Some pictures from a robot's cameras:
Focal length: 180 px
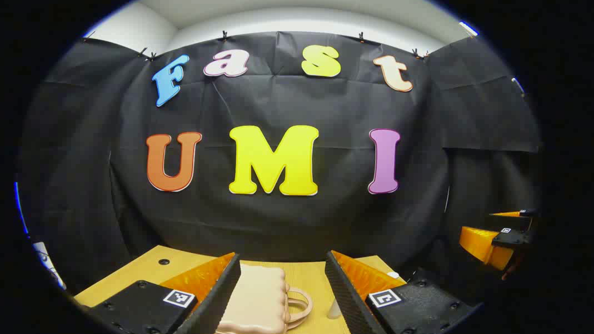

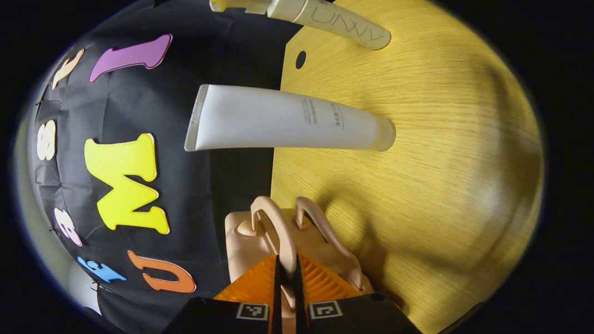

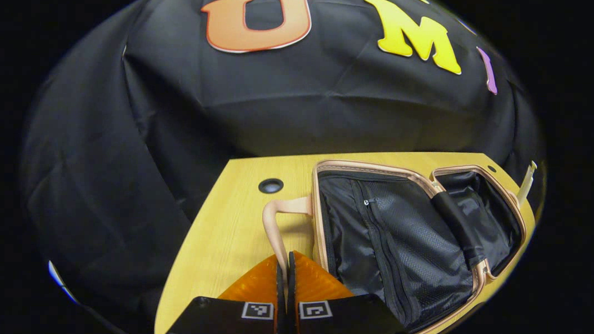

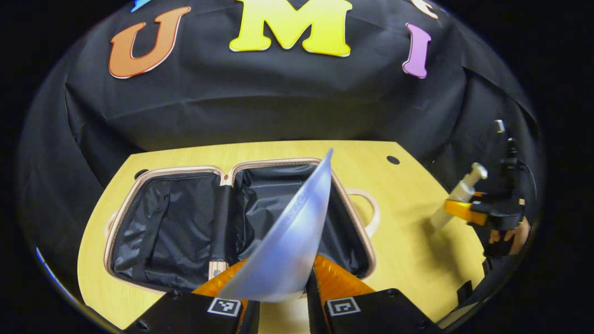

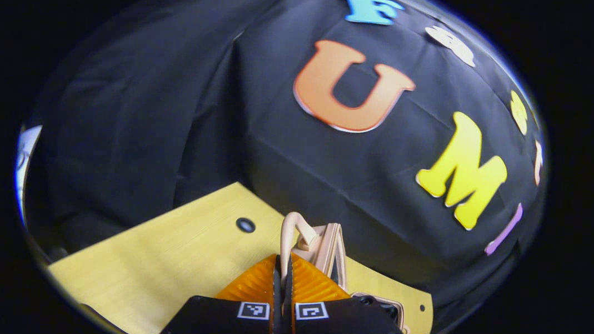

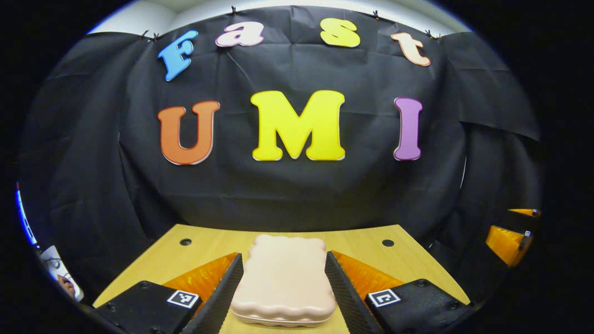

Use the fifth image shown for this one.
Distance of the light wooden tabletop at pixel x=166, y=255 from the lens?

0.219 meters

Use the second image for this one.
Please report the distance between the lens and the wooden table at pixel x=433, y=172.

0.128 meters

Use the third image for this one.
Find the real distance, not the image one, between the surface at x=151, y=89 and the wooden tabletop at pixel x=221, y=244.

0.504 meters

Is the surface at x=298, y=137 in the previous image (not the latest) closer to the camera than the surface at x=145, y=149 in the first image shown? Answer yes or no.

yes

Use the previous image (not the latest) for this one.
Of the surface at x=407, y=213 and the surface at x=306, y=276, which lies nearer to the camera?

the surface at x=306, y=276

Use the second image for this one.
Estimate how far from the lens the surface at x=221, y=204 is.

0.469 meters

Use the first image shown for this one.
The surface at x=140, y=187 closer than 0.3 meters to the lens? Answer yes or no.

no

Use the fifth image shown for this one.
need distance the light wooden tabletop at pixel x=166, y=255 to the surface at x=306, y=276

0.292 meters

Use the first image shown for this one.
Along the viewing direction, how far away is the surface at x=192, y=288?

0.064 meters

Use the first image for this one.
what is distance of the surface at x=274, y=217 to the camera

0.644 meters

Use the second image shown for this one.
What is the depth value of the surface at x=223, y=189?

0.463 meters

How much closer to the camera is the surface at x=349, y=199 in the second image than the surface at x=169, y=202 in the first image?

0.384 meters

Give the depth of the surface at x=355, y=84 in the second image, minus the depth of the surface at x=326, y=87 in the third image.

-0.175 meters

